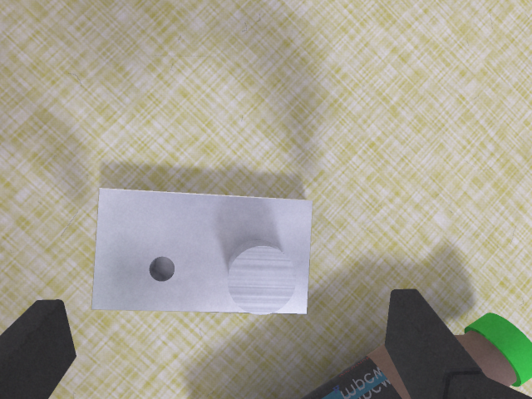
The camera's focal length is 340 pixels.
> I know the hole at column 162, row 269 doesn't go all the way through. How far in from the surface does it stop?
0.5 inches
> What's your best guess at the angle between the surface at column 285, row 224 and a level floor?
0 degrees
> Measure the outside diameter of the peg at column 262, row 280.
1.1 inches
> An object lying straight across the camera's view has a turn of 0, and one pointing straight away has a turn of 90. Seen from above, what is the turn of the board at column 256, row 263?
3 degrees
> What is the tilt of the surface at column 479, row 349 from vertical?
29 degrees
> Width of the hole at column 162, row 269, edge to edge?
0.5 inches
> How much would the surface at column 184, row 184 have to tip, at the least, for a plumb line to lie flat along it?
90 degrees
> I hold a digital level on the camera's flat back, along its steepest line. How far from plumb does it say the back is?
84 degrees
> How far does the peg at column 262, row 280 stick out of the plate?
1.0 inches
